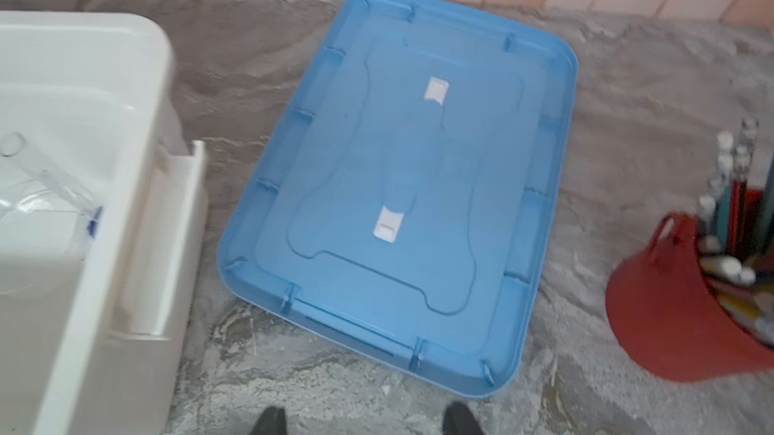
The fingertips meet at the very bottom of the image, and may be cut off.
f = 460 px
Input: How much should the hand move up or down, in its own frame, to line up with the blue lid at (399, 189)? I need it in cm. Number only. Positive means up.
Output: -11.1
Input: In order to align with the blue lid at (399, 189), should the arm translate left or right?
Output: right
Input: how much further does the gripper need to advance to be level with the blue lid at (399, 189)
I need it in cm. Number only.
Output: 28.8
